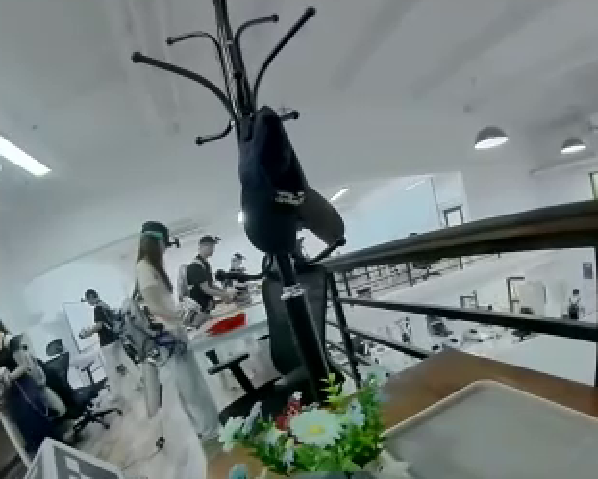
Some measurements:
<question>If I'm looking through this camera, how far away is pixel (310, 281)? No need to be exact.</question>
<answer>55 inches.</answer>
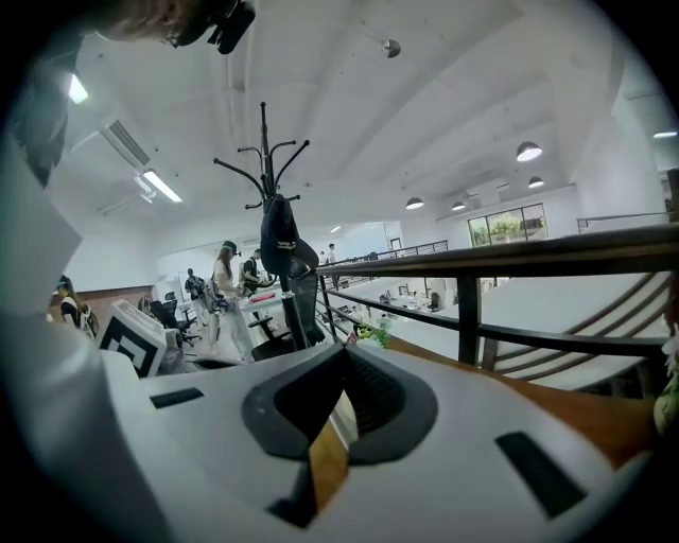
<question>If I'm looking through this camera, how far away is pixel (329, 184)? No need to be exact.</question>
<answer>153 inches.</answer>
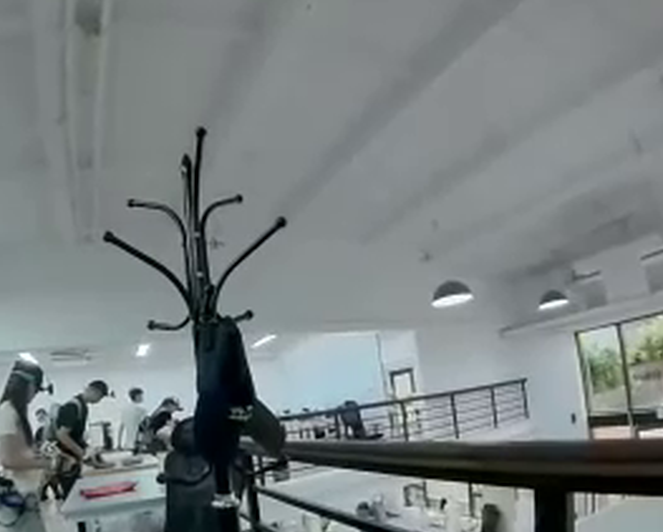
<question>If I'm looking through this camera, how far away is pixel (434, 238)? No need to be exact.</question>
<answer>215 inches.</answer>
